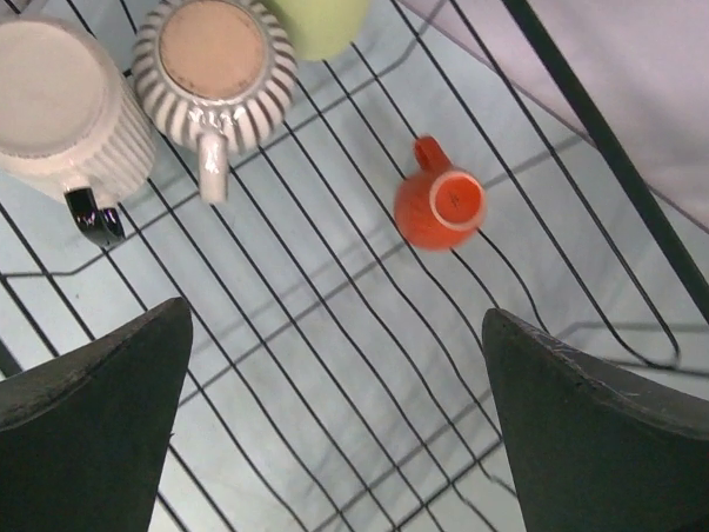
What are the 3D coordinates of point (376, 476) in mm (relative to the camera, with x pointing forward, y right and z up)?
(392, 17, -163)

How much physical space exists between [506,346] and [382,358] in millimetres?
274

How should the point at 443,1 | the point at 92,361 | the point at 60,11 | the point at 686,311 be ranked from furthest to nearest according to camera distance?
1. the point at 686,311
2. the point at 443,1
3. the point at 60,11
4. the point at 92,361

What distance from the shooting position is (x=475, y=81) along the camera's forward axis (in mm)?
429

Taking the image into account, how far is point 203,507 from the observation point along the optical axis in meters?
0.367

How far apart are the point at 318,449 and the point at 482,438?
0.134m

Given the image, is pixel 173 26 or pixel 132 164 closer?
pixel 173 26

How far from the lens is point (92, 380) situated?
0.298ft

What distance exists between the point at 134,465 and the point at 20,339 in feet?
1.000

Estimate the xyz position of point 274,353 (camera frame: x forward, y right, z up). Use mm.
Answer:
(383, -61, -66)

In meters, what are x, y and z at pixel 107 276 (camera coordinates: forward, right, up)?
(0.363, -0.181, -0.007)

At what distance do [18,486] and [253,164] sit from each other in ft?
1.102

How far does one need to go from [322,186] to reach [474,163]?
0.130 metres

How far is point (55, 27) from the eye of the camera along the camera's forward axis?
0.252 meters

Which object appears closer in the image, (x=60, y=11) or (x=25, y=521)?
(x=25, y=521)

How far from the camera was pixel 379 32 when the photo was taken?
0.415 metres

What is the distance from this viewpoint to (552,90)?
1.394 ft

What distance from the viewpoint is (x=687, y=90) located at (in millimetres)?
342

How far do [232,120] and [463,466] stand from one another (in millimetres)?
315

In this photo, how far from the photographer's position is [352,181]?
0.402 metres

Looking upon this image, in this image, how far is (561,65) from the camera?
0.273 meters

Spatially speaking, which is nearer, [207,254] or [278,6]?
[278,6]

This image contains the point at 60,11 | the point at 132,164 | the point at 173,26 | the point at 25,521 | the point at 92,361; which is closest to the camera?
the point at 25,521
